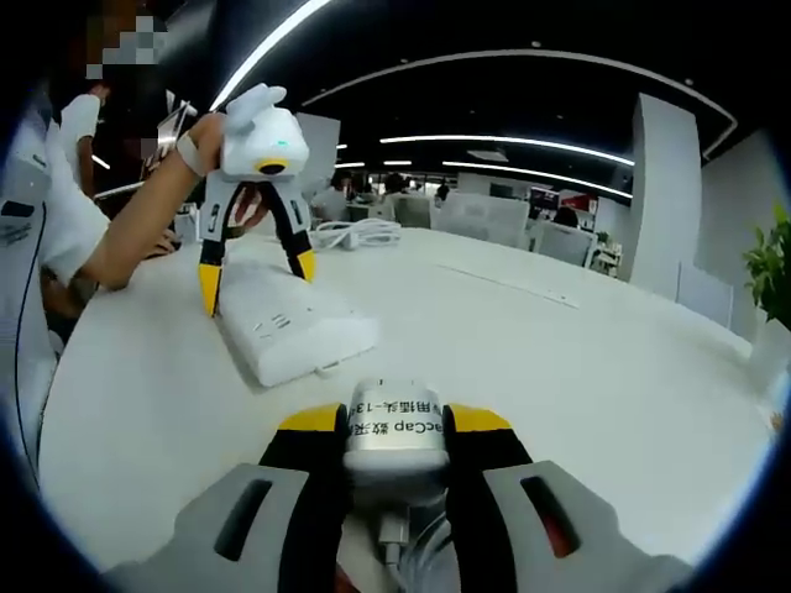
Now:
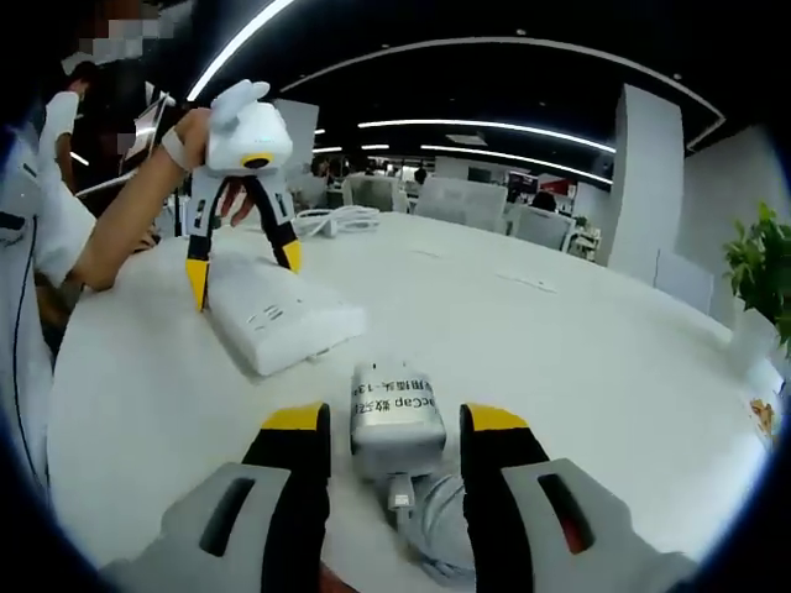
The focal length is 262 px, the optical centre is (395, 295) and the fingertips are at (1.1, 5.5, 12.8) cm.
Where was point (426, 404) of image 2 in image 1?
[431, 429]
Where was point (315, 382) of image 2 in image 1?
[322, 394]
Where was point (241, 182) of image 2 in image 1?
[256, 187]
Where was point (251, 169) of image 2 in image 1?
[267, 175]
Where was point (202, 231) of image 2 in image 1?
[215, 236]
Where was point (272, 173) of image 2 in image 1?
[288, 180]
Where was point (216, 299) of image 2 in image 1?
[226, 305]
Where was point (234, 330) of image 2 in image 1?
[240, 337]
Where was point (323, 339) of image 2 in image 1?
[332, 350]
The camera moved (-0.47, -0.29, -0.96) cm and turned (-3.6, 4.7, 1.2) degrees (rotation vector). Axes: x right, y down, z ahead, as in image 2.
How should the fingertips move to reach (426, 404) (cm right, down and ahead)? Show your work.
Same point in image 1: (431, 429)
Lens distortion: too large to triangulate
Depth by eye ~ 9.4 cm
Right of the camera ~ 1.2 cm
Down from the camera ~ 4.2 cm
Offset = (right, down, depth) - fingertips = (1.2, 4.2, 9.4) - (1.1, 5.5, 12.8) = (0.1, -1.3, -3.4) cm
Would closing now pinch that exact spot? maybe
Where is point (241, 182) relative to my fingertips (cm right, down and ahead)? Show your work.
Same point in image 1: (256, 187)
Lens distortion: too large to triangulate
Depth by eye ~ 22.3 cm
Right of the camera ~ -16.3 cm
Down from the camera ~ -12.0 cm
Offset = (right, down, depth) - fingertips = (-16.3, -12.0, 22.3) - (1.1, 5.5, 12.8) = (-17.4, -17.5, 9.5) cm
Would closing now pinch that exact spot? no
